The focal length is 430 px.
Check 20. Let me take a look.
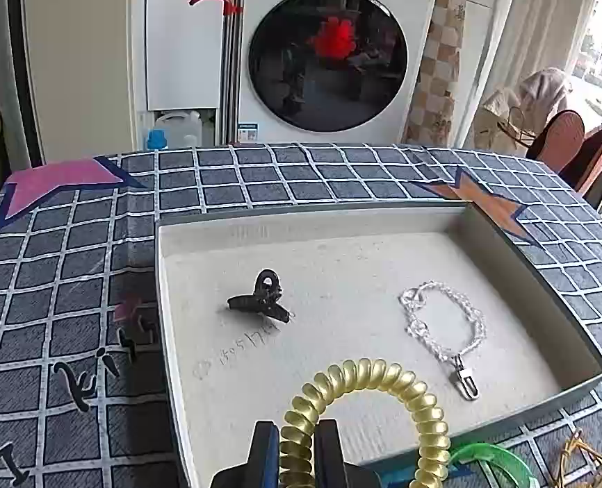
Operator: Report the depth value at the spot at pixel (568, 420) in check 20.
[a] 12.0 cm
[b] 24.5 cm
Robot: b
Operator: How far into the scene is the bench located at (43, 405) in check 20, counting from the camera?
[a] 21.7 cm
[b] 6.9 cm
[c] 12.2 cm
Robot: a
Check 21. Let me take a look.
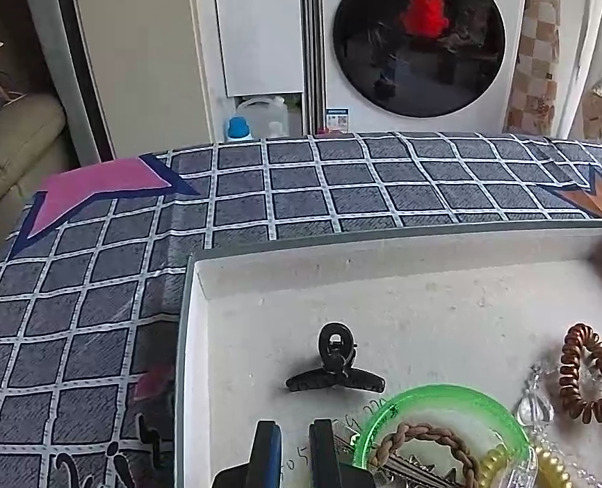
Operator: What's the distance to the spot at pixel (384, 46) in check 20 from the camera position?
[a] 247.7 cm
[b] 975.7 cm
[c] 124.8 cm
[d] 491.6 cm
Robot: c
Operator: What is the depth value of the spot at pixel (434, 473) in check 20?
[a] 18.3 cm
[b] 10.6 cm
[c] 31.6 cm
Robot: b
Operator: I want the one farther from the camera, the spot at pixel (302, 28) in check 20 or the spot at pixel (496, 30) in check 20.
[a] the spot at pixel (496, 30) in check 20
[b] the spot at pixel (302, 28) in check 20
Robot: a
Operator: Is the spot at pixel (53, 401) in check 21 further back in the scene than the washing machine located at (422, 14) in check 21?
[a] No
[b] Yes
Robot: a
